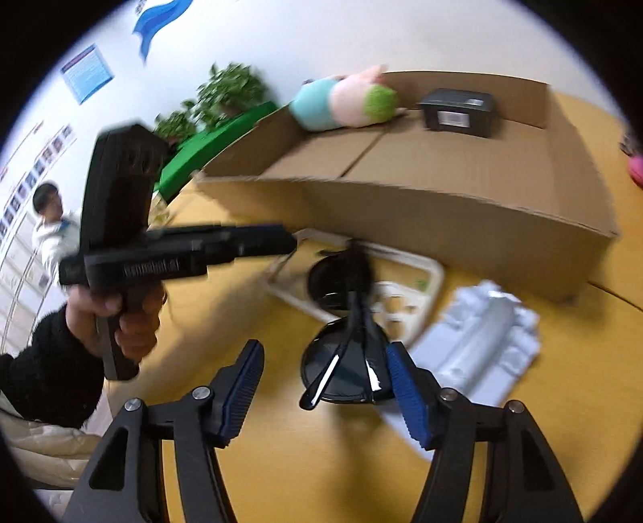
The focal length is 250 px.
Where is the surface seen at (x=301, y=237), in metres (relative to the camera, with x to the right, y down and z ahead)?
(-0.022, -0.042, 0.252)

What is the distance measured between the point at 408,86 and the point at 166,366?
0.563 meters

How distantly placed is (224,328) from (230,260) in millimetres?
107

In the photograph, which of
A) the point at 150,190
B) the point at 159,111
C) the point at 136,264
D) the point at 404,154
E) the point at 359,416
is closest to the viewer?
the point at 136,264

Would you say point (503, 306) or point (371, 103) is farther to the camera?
point (371, 103)

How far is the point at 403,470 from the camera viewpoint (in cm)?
10.8

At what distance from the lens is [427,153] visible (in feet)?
0.869

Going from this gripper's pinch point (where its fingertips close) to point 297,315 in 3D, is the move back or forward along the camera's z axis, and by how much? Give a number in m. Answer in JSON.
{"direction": "forward", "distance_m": 0.074}

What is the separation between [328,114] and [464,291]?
35.9 centimetres

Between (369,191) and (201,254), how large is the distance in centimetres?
10.4

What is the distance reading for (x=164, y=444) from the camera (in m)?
0.167

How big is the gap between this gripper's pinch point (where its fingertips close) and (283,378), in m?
0.067

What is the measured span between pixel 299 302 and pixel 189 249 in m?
0.110

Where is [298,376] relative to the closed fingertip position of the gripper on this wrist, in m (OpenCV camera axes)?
(-0.019, 0.035, 0.042)

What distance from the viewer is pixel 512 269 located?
125mm

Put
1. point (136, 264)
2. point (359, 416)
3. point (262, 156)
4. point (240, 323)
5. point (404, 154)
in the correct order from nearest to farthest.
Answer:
1. point (136, 264)
2. point (359, 416)
3. point (240, 323)
4. point (404, 154)
5. point (262, 156)

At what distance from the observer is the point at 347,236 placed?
8.66 inches

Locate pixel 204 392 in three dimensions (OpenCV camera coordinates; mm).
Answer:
(-40, 39, 71)

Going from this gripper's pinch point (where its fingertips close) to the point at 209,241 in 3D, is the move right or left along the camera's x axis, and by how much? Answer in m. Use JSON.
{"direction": "left", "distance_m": 0.068}

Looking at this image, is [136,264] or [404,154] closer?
[136,264]

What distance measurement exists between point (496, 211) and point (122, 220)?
8.96 inches

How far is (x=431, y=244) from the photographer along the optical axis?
158 mm

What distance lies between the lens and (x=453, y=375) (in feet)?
0.367

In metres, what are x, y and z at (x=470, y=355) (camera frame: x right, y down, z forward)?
(0.081, 0.042, 0.114)

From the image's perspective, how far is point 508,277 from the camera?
5.31 inches

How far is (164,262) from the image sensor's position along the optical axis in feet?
0.363
